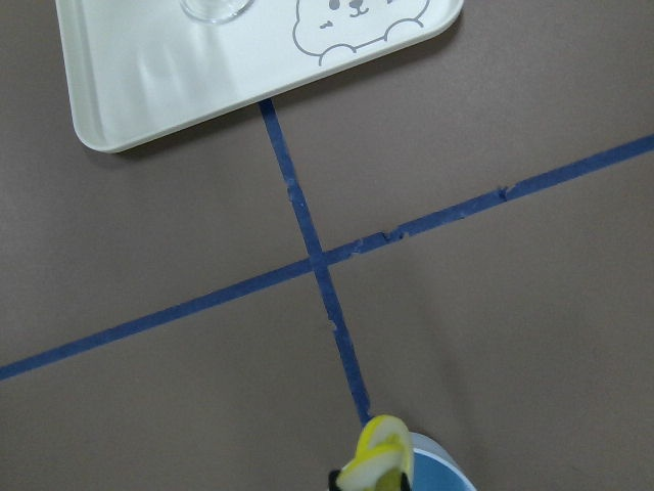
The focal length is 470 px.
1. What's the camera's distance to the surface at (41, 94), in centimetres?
39.4 centimetres
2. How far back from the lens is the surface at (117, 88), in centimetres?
37.8 centimetres
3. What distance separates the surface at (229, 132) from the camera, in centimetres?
35.1 centimetres
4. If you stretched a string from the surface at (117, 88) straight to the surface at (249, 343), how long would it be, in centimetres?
23.1 centimetres
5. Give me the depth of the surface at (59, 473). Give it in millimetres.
334 millimetres
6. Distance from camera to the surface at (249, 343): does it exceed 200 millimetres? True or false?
true
